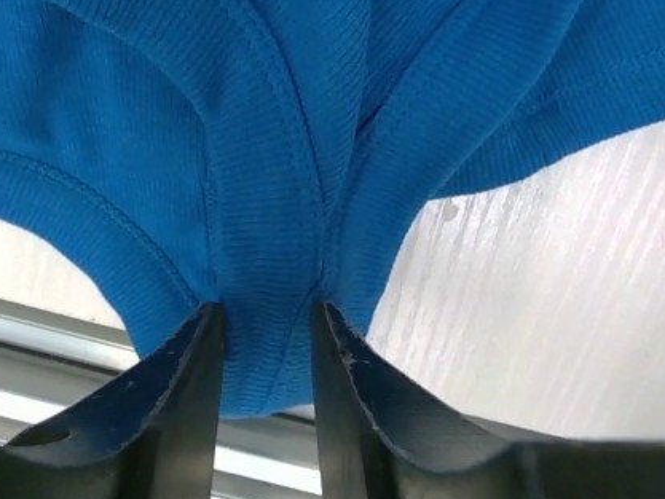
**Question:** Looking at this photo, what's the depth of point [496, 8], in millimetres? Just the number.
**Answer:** 135

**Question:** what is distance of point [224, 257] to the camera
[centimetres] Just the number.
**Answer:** 14

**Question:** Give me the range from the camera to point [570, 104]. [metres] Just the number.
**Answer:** 0.15

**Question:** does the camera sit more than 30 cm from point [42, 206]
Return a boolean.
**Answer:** false

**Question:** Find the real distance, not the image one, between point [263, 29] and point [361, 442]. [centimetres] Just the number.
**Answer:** 8

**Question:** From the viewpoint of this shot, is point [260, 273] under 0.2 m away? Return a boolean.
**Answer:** true

